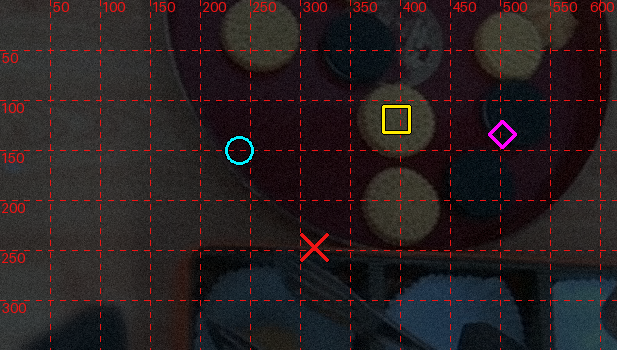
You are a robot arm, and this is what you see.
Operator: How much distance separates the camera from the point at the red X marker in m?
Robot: 0.392
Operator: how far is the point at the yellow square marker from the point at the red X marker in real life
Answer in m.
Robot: 0.111
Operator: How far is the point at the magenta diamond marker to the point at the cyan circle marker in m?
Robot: 0.172
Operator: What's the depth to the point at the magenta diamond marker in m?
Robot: 0.474
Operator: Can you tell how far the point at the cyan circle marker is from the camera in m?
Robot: 0.437
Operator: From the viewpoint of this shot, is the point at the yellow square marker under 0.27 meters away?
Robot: no
